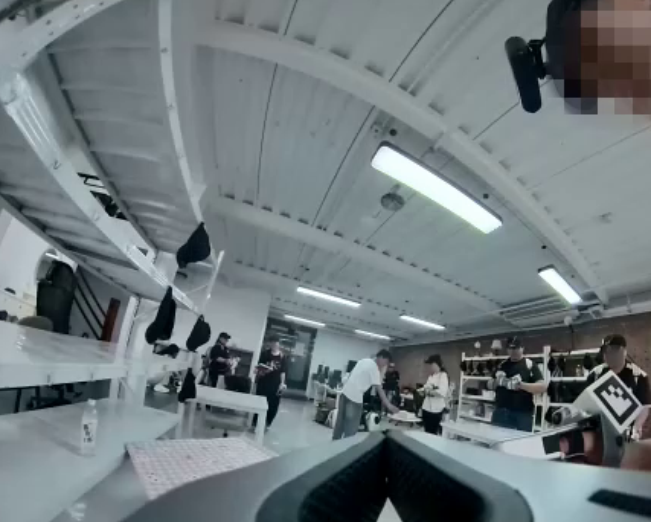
How far does the camera sit from pixel column 444, row 270? Tell me briefly.

3.09 meters or so.

Tell me the distance from the viewpoint to pixel column 250, row 183. Tell me briefly.

The depth is 2.58 meters.

I want to know how far pixel column 467, row 139 is from the camera. Tell me briefly.

The camera is 1.40 meters from pixel column 467, row 139.

Can you estimate how far pixel column 359, row 217 is from pixel column 467, row 139? Tell me briefly.

roughly 1.43 meters

Find the distance between pixel column 359, row 217 and the camera. Tell me briefly.

I'd estimate 2.64 meters.

Can you estimate how far pixel column 359, row 234 is from pixel column 444, row 270? Tell me briefly.

About 1.39 meters, straight-line.

Range to pixel column 365, row 147? Tell me briefly.

1.84 meters from the camera.

Tell me how far into the scene pixel column 359, row 234 sits, measured from the camera. Tell me briefly.

Somewhere near 2.92 meters.

